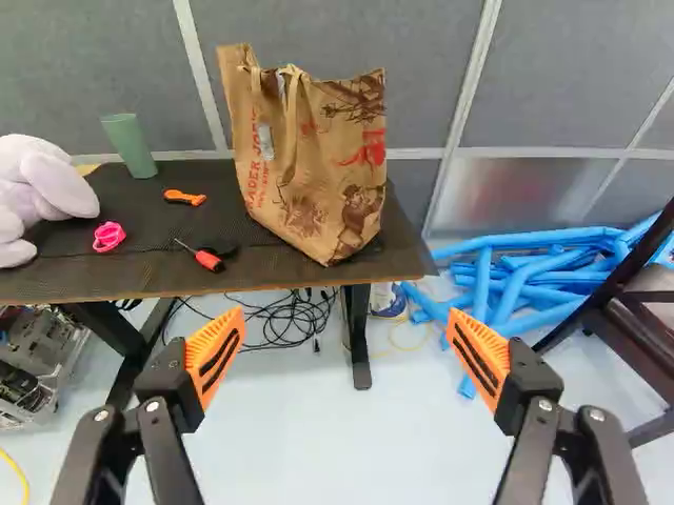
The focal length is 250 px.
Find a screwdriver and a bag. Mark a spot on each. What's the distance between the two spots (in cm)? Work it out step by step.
Screwdriver: at (204, 258), depth ≈ 49.4 cm
Bag: at (310, 146), depth ≈ 43.8 cm
Offset in the image plane ≈ 28.9 cm
Depth offset = 49.4 − 43.8 = 5.6 cm
Total distance = √(offset in the image plane² + depth offset²) = √(28.9² + 5.6²) = 29.4 cm
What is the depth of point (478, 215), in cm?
125.2
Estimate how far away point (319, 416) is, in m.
0.89
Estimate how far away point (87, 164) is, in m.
0.89
